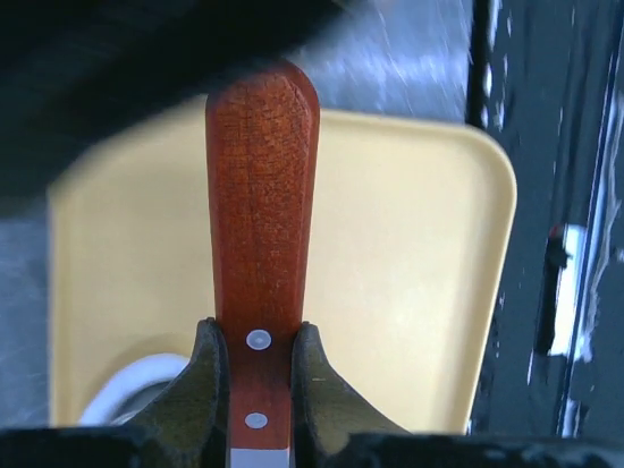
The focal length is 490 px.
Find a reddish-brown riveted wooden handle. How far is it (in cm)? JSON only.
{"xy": [264, 112], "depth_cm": 10.3}
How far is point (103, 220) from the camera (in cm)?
24.7
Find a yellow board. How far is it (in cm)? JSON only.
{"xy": [414, 195], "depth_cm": 24.4}
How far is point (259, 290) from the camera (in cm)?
12.3
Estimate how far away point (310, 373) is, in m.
0.103
